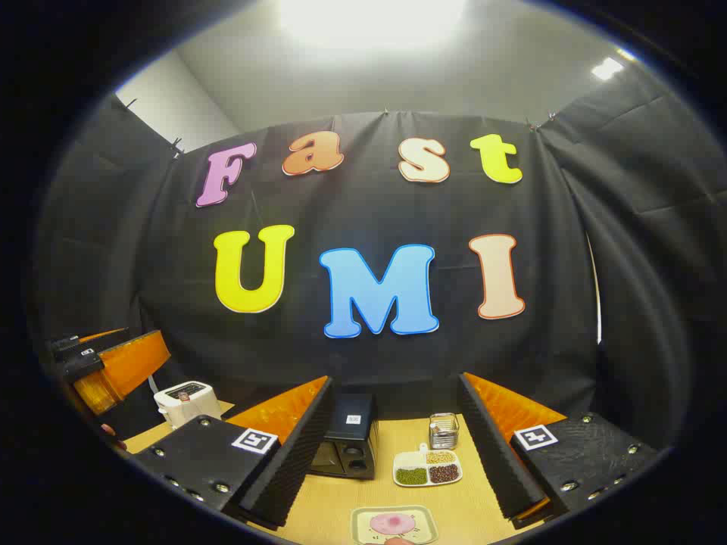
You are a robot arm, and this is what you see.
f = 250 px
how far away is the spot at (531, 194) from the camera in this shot 0.721 meters or so.
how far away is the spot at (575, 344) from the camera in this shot 0.582 meters or so.
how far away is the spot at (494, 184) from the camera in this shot 0.748 meters or so.
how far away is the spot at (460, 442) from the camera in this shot 0.477 meters or so.
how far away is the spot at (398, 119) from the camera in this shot 0.860 meters or so.
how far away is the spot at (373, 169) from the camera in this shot 0.797 meters or so.
